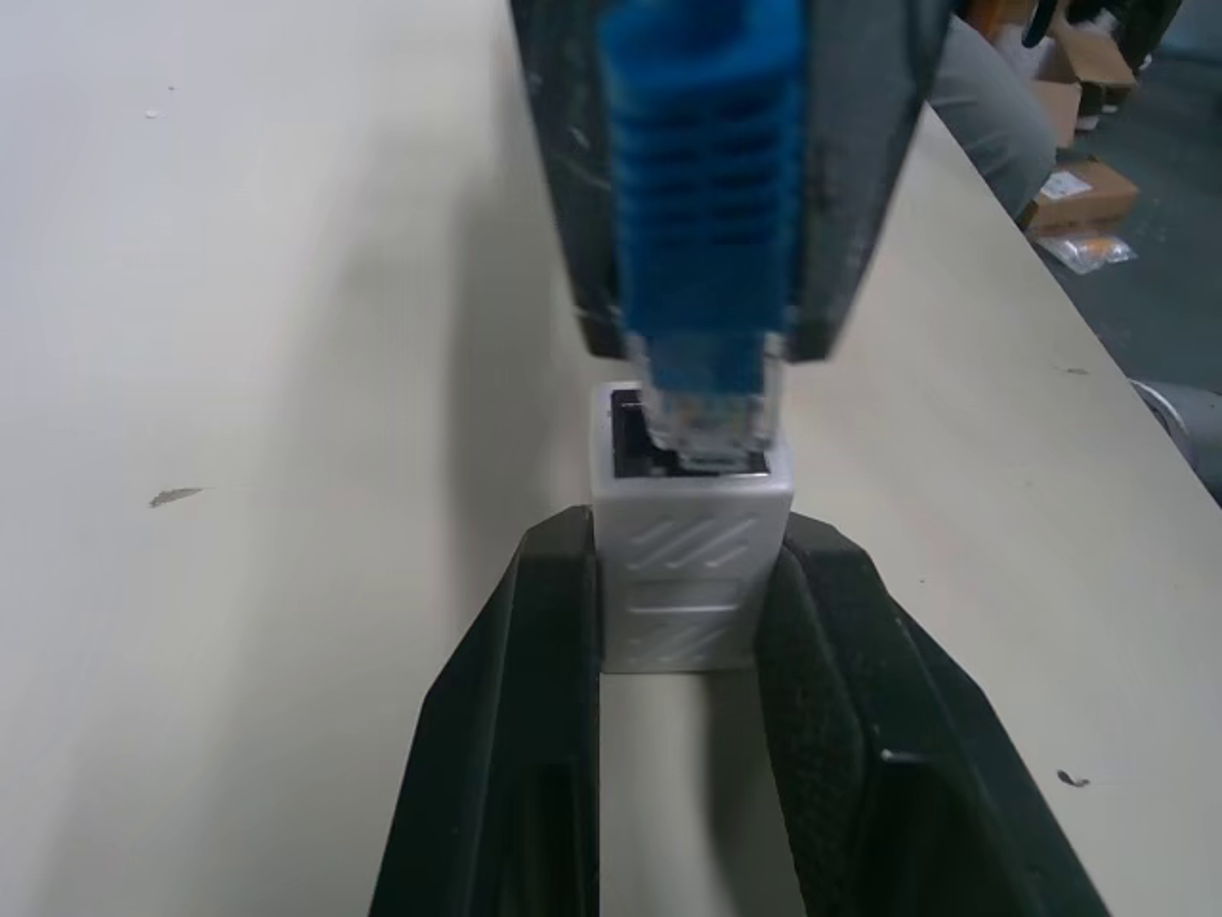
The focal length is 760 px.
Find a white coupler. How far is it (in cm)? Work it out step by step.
Location: (688, 556)
Edges: (594, 527), (783, 527)
Size in pixels = 783 - 594 = 189 px
Physical size ≈ 1.9 cm
Distance = focal length × physical size / size in pixels = 760 × 1.9 / 189 = 7.6 cm
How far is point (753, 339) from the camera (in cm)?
6.2
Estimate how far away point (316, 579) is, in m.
0.114
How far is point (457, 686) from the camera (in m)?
0.067
